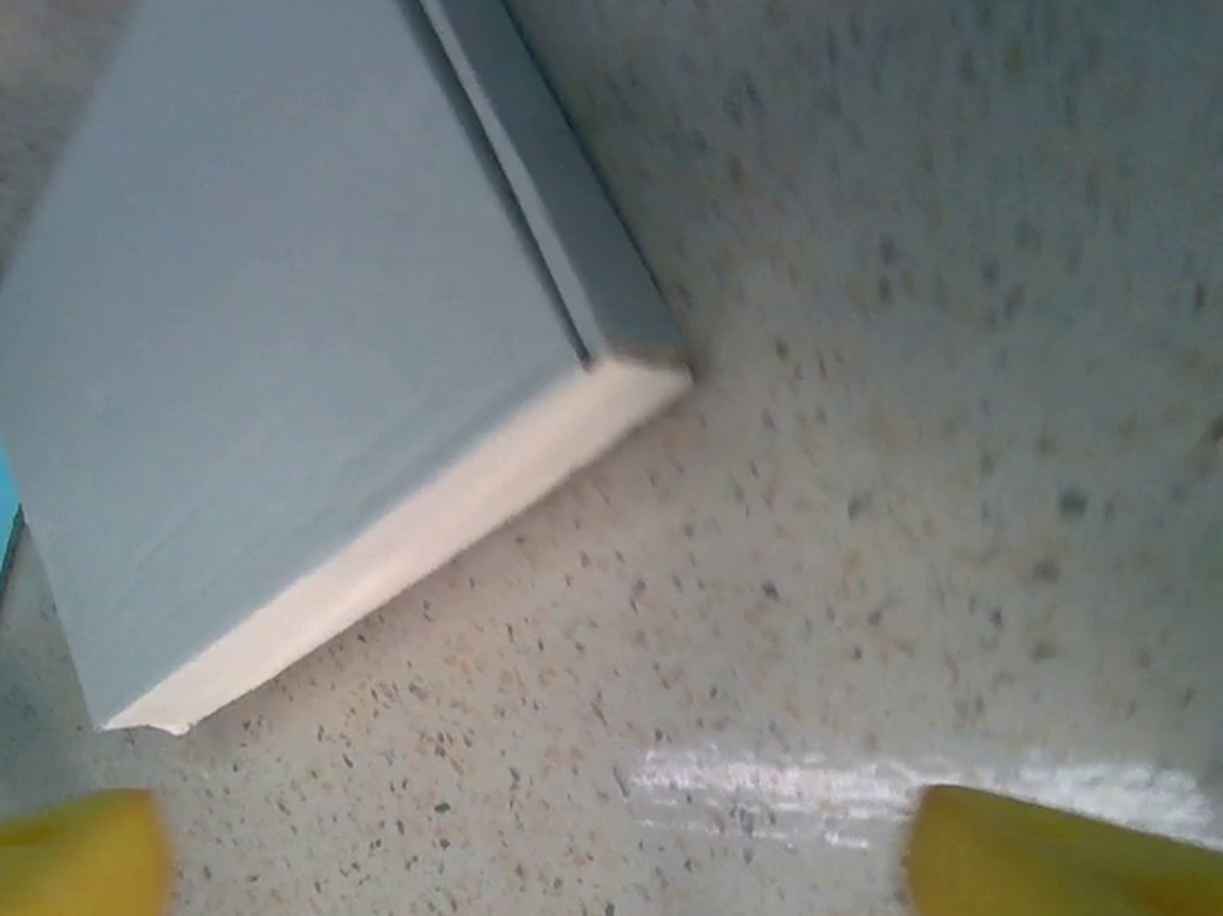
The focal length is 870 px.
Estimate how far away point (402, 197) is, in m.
0.143
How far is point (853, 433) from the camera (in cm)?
13.4
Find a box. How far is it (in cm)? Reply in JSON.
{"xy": [277, 349], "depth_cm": 16.9}
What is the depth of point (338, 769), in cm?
23.0
